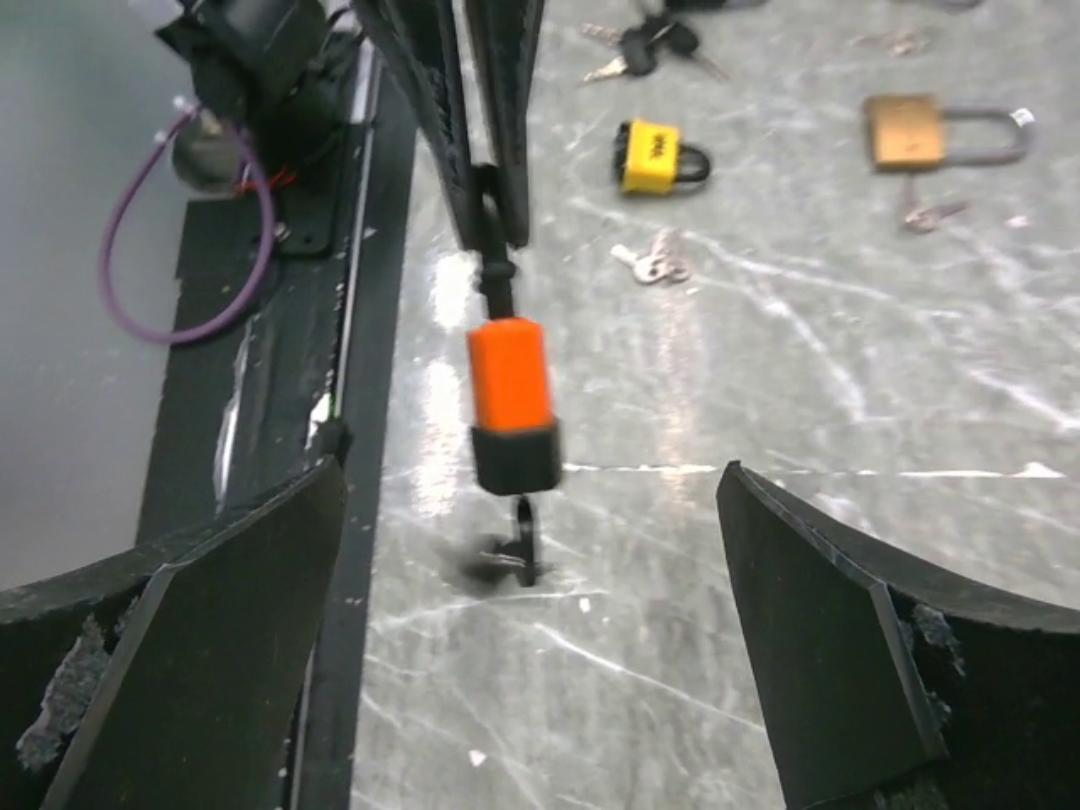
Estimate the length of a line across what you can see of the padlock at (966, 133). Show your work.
Physical size ≈ 12.3 cm
Edge pixels: (868, 133), (1033, 133)
Apparent size = 1033 - 868 = 165 px
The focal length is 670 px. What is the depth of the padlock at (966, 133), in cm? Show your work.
Distance from the camera = focal length * physical size / apparent size = 670 * 12.3 / 165 = 49.9 cm
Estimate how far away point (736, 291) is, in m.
0.456
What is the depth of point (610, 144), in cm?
49.4
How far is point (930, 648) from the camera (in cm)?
6.6
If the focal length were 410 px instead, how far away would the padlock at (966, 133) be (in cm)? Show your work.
Distance from the camera = focal length * physical size / apparent size = 410 * 12.3 / 165 = 30.6 cm
